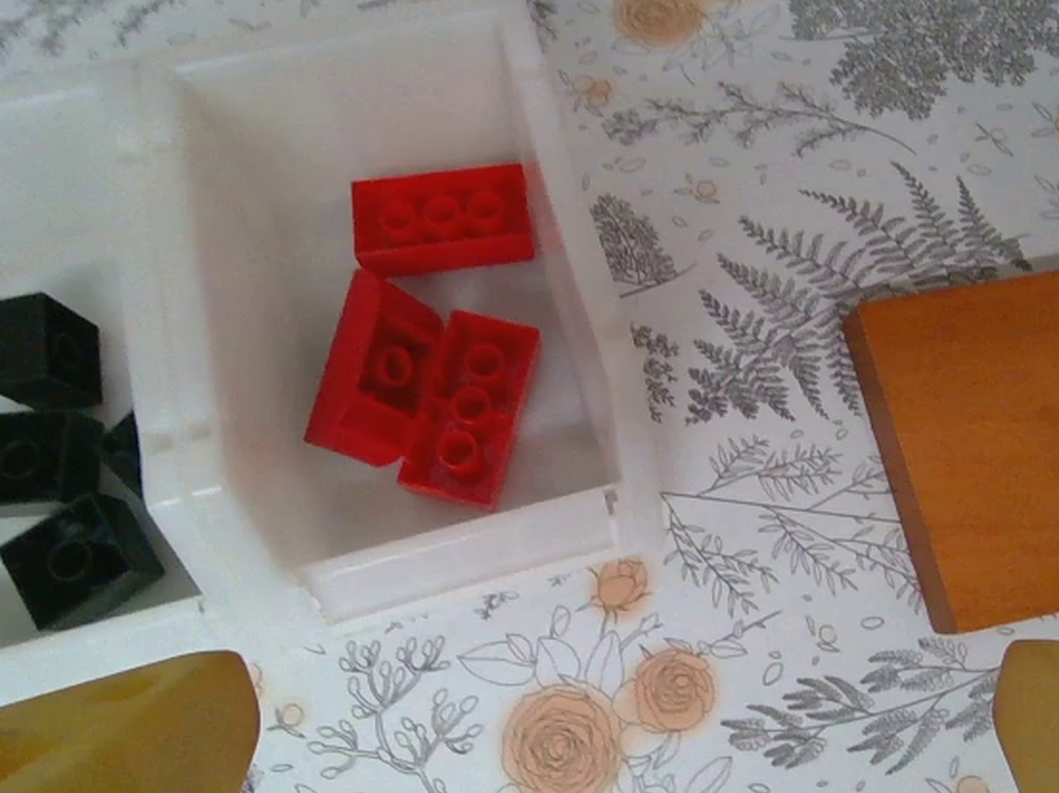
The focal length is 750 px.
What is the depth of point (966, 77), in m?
0.331
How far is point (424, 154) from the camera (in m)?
0.286
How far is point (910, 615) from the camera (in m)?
0.261
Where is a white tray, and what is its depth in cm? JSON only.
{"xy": [177, 205], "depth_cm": 21.1}
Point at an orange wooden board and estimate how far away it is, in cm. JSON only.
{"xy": [1040, 497], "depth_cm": 25.7}
